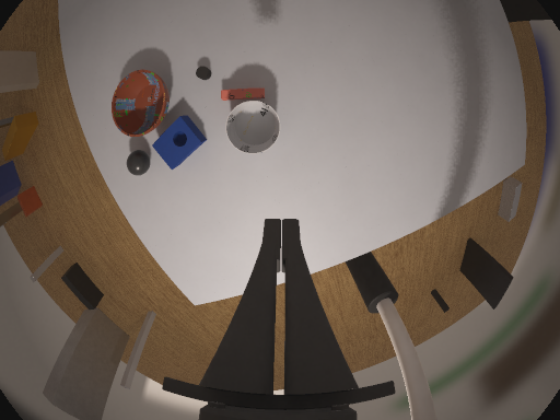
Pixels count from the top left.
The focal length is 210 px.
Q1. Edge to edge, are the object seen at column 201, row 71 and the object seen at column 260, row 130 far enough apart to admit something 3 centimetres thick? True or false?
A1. True

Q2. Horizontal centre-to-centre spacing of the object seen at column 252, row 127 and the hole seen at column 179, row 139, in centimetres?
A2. 10

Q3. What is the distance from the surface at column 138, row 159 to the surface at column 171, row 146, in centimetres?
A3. 6

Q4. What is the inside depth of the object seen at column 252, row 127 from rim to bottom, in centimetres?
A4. 5

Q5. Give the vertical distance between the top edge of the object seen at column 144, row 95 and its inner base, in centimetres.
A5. 4

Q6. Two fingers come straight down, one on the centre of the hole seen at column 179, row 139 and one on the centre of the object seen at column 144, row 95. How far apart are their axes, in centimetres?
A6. 8

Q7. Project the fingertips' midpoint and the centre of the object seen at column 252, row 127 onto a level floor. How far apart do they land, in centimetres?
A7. 6

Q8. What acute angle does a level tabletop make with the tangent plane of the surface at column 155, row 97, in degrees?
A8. 0

